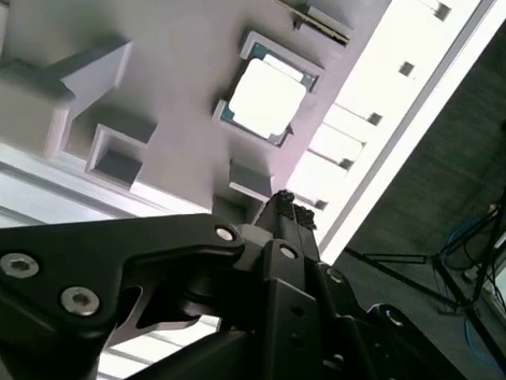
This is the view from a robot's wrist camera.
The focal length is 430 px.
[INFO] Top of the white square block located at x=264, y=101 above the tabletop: 0.023m
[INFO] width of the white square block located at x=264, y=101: 0.043m
